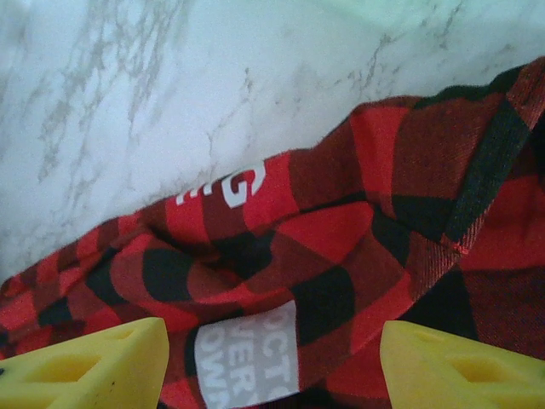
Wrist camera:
<question>Teleop check: in the wrist view, should I jog up or down to line up with the grey label, and how far?</question>
<answer>0.077 m down</answer>
<question>Where's the plaid cloth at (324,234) relative to the claw, left or right?</question>
<answer>right</answer>
<question>Does the end effector need a leftward or rightward shift to align with the grey label?</question>
<answer>left</answer>
<question>Along the tool's pointing axis, how far past the tip is the plaid cloth?</question>
<answer>0.083 m</answer>
<question>Looking down the gripper's axis, how far ahead of the tips is the grey label?</question>
<answer>0.063 m</answer>
